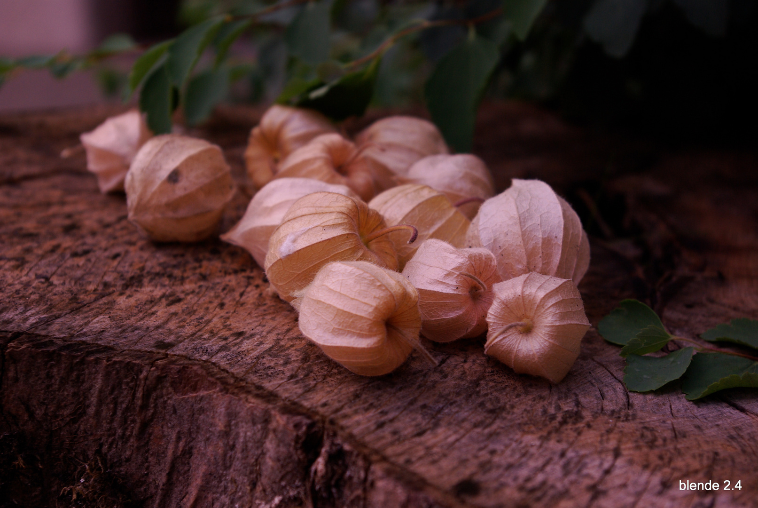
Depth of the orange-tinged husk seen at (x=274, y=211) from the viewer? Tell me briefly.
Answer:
About 26.4 cm from the camera.
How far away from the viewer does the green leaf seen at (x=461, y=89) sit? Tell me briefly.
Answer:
Somewhere near 32.3 cm.
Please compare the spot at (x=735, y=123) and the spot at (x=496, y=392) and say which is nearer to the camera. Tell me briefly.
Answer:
Should be the spot at (x=496, y=392).
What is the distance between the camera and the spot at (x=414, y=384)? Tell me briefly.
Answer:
22.3 cm or so.
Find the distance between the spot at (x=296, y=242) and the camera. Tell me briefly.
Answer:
Depth: 23.5 cm.
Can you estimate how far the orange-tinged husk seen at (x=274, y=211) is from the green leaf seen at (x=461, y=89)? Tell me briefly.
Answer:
Around 10.4 cm.
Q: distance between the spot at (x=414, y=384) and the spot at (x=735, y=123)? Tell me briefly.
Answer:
Looks like 30.1 cm.
